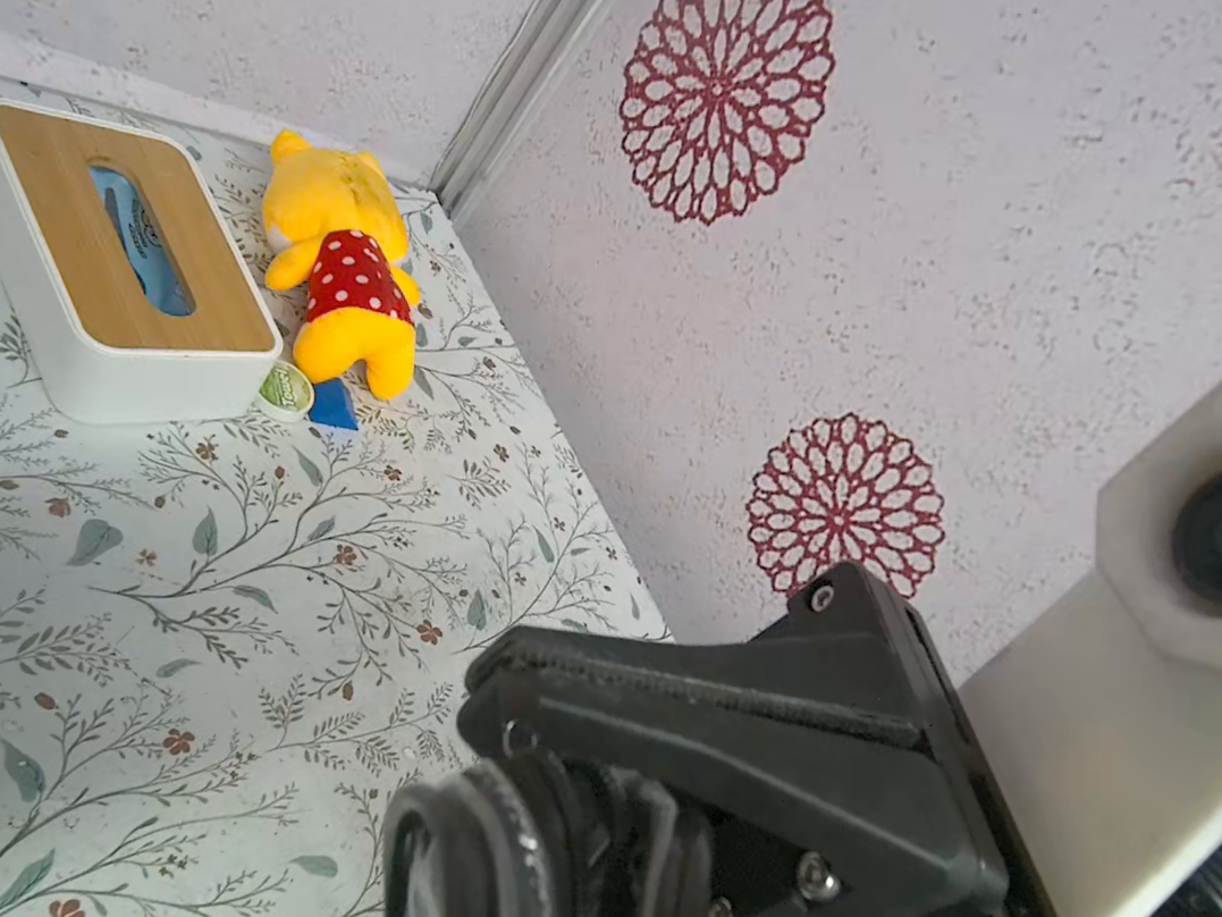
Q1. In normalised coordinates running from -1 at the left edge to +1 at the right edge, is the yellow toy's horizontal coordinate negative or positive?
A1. negative

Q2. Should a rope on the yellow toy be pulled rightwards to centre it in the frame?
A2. yes

